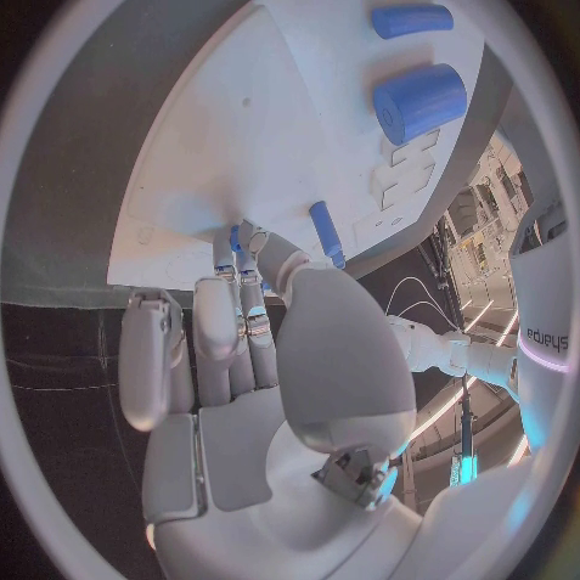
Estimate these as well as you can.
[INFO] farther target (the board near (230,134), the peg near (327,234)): peg
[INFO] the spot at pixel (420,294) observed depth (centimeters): 65.5
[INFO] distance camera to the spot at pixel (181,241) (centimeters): 12.8
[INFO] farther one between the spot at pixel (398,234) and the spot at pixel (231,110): spot at pixel (398,234)
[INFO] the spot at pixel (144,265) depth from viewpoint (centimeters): 12.8
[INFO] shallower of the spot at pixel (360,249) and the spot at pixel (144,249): spot at pixel (144,249)
